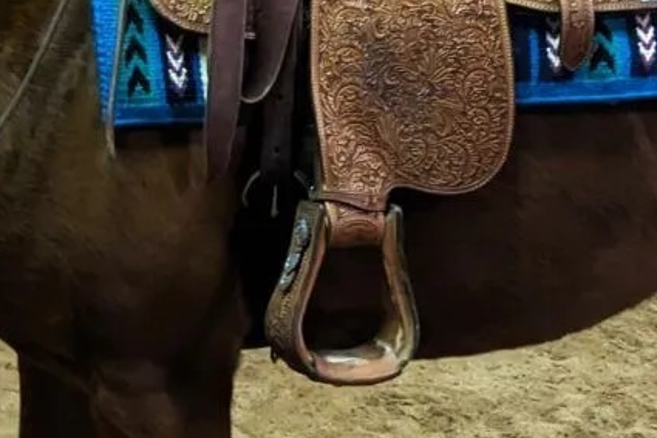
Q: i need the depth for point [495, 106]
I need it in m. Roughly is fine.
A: Approximately 1.53 m.
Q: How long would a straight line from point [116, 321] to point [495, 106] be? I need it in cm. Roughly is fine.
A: Approximately 50 cm.
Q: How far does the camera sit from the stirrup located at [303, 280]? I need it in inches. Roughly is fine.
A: Approximately 59 in.
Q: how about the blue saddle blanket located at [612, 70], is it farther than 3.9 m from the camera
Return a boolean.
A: False
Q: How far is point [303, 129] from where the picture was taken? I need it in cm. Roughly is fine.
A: Approximately 153 cm.
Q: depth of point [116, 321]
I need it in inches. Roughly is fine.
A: Approximately 60 in.
